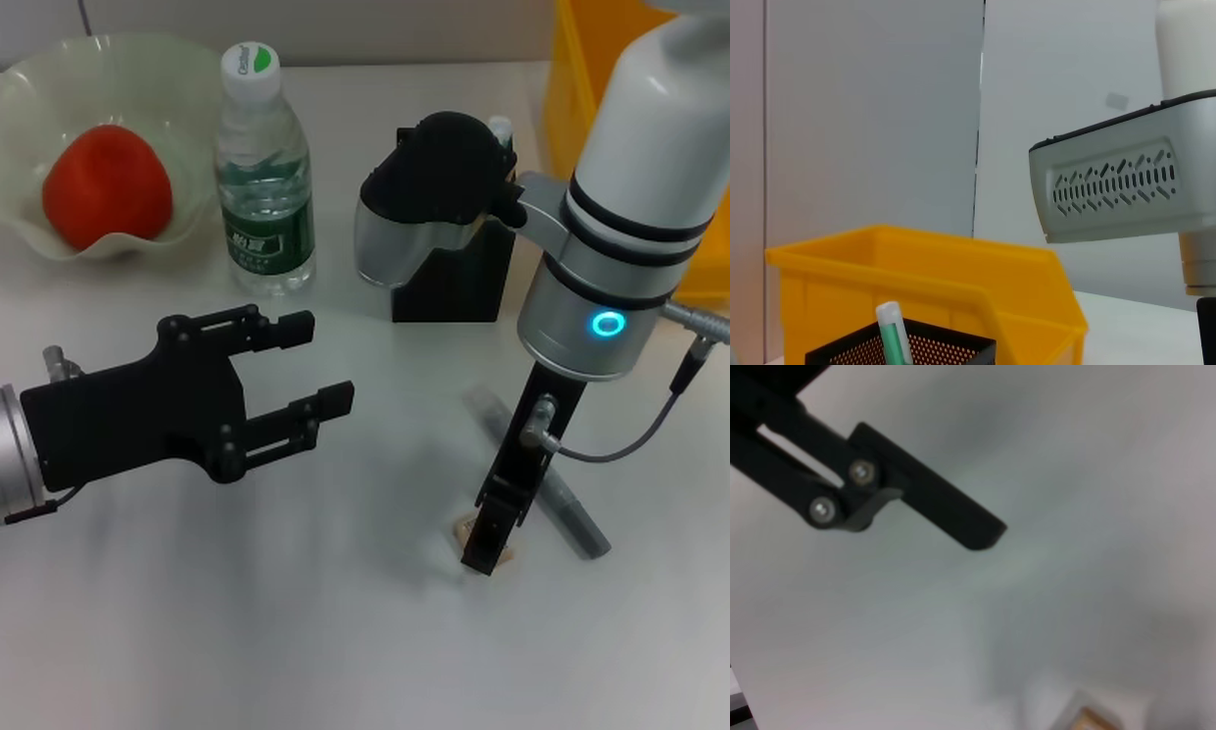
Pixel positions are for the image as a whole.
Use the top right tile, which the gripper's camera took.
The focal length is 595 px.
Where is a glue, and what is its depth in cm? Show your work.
Pixel: (898, 344)
Opposite edges: (884, 348), (908, 343)
Size in the image = √((908 - 884)² + (348 - 343)²) = 25 px
True size ≈ 1.4 cm
Distance = focal length × true size / size in the image = 595 × 1.4 / 25 = 33.3 cm
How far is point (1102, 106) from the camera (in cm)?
85.1
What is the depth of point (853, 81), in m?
0.62
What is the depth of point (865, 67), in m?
0.63
